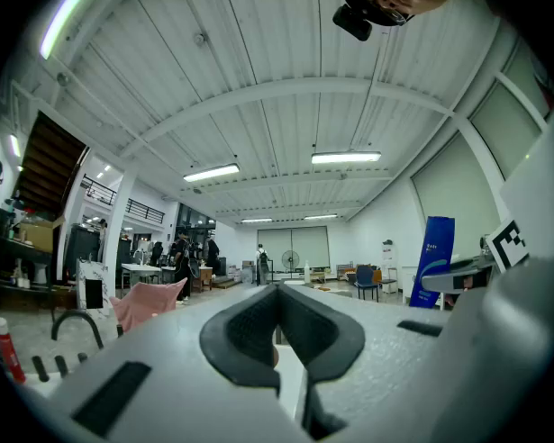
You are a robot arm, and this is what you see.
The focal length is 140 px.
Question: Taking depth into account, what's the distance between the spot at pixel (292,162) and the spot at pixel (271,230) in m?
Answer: 3.05 m

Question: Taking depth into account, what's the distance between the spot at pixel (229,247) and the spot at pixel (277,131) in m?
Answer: 4.51 m

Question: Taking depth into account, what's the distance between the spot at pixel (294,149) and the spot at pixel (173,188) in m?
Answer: 3.26 m

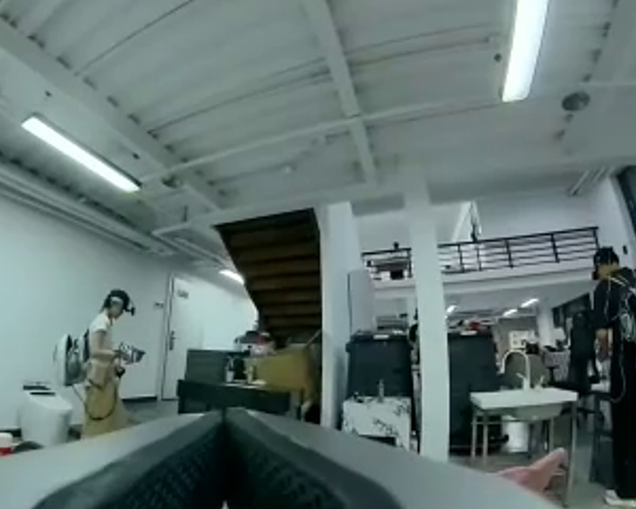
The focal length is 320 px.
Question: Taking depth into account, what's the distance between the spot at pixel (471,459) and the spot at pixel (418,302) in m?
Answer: 1.34 m

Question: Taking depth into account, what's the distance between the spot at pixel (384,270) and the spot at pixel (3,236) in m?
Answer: 8.12 m

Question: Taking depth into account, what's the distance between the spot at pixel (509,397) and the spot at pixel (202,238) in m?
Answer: 4.04 m

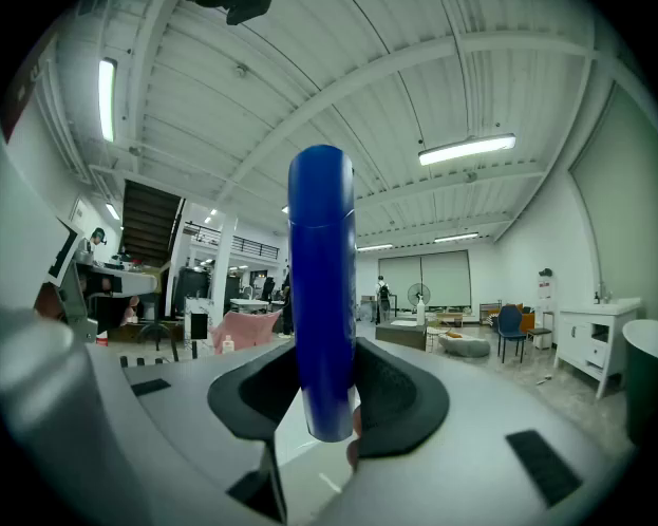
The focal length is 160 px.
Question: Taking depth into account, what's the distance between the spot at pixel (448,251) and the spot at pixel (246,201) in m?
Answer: 5.93 m

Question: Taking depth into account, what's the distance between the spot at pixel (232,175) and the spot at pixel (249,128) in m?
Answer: 0.96 m

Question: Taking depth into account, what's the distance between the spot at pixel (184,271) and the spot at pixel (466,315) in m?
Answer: 7.44 m

